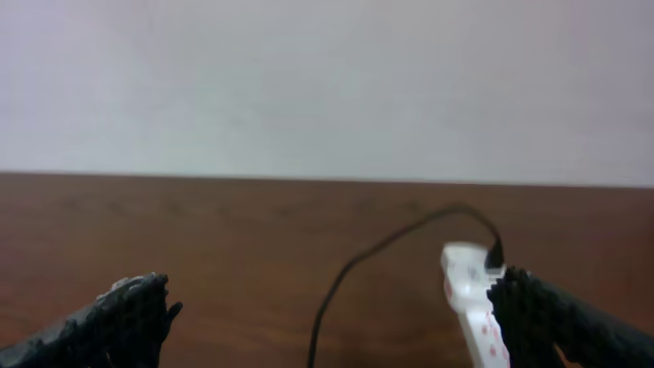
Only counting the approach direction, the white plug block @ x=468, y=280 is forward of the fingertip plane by 0.199 meters.
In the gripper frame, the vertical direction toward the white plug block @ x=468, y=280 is down.
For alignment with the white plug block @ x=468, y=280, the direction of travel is right.
